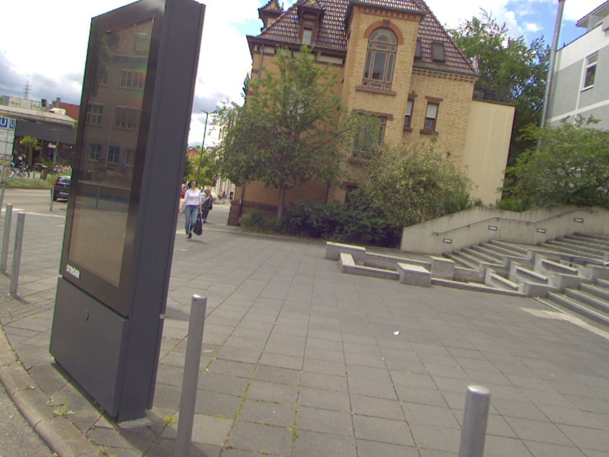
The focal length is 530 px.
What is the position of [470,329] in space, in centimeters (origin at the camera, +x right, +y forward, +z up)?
(232, 755, -136)

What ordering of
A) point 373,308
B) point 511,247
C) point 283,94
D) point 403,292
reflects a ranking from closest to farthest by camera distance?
1. point 373,308
2. point 403,292
3. point 511,247
4. point 283,94

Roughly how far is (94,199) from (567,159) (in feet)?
68.8

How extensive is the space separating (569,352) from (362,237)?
14.3 metres

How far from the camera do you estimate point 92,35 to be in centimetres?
385

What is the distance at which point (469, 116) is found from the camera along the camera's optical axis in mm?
26650

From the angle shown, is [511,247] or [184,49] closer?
[184,49]

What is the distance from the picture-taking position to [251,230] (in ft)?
74.4

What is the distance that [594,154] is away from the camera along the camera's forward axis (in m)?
19.9

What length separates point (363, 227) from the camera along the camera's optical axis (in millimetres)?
21042

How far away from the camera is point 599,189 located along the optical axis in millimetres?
22909

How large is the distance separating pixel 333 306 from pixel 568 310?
5.69 m

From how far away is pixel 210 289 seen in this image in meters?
8.17

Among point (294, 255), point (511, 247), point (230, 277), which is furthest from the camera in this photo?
point (511, 247)

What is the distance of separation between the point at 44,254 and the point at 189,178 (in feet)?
23.7

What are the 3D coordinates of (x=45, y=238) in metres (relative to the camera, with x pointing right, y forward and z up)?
(-5.80, 11.65, -0.23)

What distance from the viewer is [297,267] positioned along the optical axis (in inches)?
484

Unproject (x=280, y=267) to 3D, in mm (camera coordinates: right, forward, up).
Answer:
(-534, 11792, -843)

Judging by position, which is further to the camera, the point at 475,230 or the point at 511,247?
the point at 475,230

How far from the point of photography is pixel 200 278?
9318mm

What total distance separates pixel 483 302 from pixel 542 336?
274 centimetres

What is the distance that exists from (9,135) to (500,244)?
29.1m

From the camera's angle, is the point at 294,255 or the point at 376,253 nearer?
the point at 294,255
